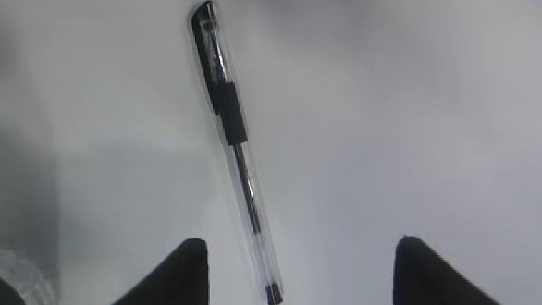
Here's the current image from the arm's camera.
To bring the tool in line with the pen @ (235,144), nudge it left.
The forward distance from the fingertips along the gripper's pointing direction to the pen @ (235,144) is 4 in.
